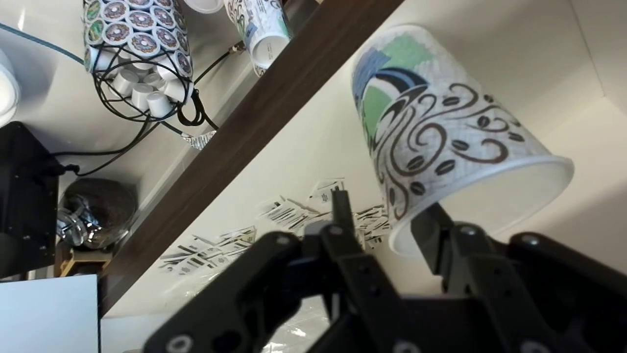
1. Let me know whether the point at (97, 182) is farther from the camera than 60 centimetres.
yes
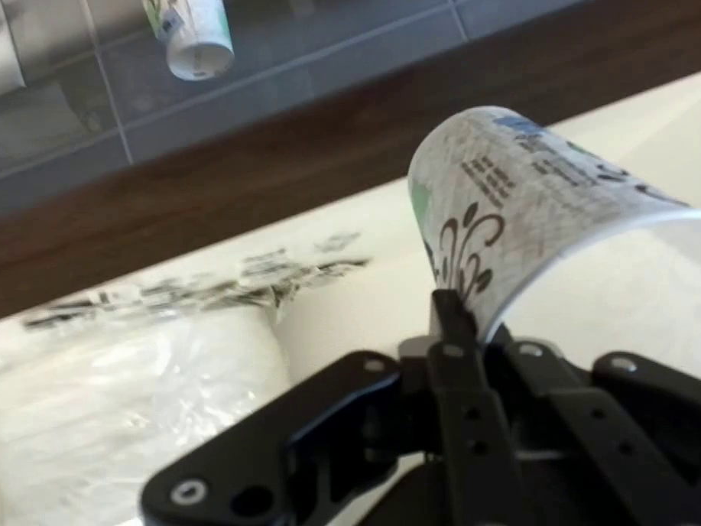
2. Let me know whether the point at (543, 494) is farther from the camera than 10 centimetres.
no
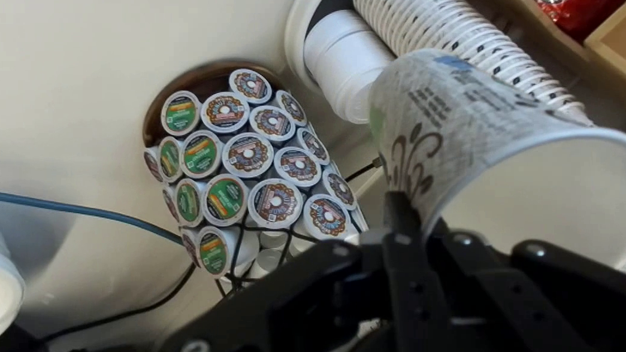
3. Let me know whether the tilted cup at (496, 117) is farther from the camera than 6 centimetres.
yes
